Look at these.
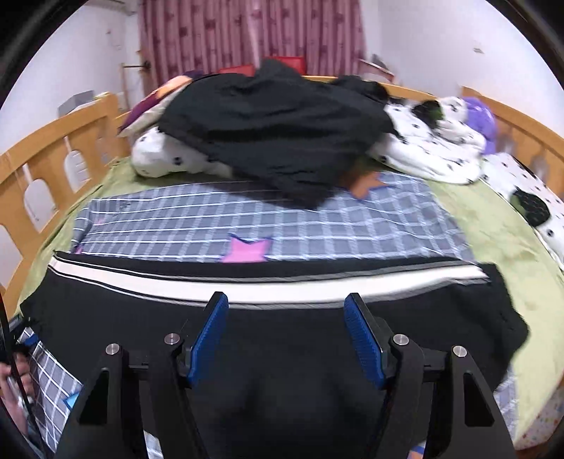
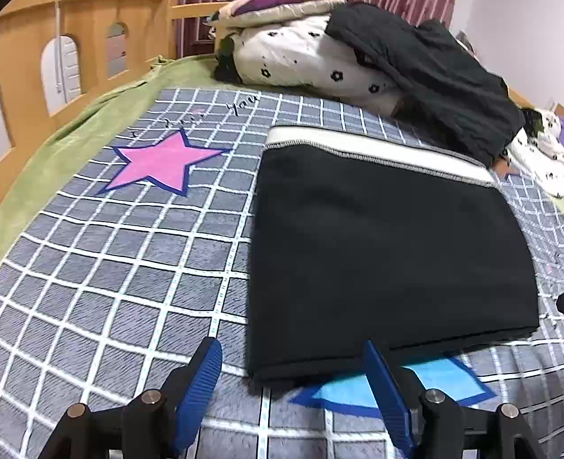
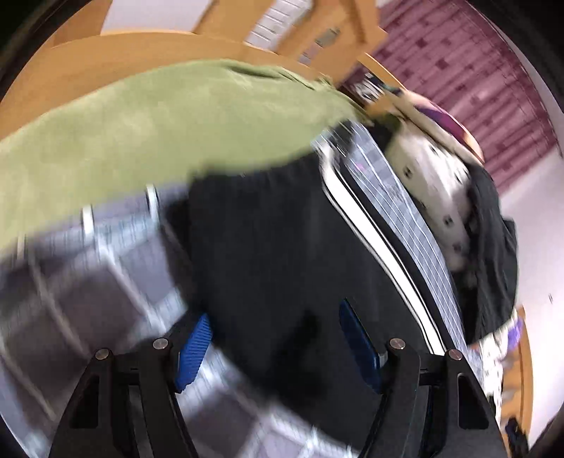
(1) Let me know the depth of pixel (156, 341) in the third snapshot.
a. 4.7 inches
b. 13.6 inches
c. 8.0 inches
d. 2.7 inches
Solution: d
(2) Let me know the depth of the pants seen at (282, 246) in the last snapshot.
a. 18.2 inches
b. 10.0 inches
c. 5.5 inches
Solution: c
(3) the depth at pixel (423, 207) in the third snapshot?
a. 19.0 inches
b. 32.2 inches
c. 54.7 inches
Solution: a
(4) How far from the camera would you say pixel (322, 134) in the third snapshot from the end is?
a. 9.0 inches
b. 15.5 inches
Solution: b
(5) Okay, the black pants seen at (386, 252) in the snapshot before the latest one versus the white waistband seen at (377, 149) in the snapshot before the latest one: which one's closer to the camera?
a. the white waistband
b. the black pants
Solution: b
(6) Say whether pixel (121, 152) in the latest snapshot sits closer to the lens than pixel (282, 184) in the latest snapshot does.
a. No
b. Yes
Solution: b
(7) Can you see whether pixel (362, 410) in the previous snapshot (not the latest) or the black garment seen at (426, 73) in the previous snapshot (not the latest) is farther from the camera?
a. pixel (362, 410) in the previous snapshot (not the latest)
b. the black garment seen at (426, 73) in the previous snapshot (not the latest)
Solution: b
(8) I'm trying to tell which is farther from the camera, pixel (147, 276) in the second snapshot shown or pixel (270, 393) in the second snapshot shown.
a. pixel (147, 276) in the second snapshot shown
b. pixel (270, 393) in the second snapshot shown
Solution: a
